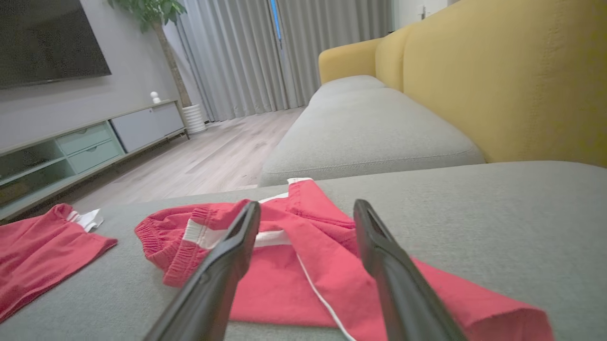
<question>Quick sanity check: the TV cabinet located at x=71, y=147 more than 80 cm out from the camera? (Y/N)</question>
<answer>Y.</answer>
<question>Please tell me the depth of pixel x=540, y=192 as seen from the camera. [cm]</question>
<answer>It's roughly 28.8 cm from the lens.</answer>
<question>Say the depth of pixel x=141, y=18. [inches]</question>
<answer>Around 99.8 in.</answer>
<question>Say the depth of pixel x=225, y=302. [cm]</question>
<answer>About 7.7 cm.</answer>
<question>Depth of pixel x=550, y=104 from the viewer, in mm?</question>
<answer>The depth is 402 mm.</answer>
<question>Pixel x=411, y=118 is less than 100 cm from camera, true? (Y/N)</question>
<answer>Y.</answer>
